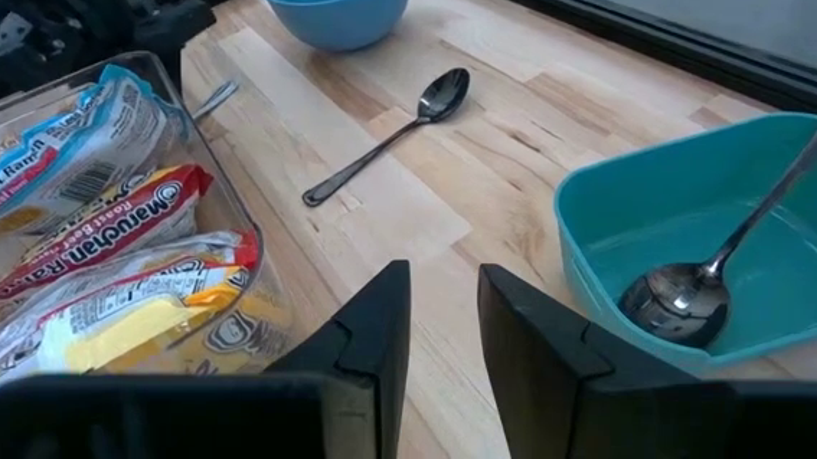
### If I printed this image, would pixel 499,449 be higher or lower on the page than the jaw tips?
lower

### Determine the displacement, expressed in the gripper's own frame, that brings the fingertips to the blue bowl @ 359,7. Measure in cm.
left by 4.8 cm, up by 7.2 cm, forward by 35.1 cm

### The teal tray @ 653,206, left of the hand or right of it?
right

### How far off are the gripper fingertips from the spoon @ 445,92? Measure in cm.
29.3 cm

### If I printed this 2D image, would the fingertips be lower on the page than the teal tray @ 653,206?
yes

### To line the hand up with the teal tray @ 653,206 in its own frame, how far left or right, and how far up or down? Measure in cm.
right by 13.4 cm, down by 4.1 cm

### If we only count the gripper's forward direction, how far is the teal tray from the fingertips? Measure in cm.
15.5 cm

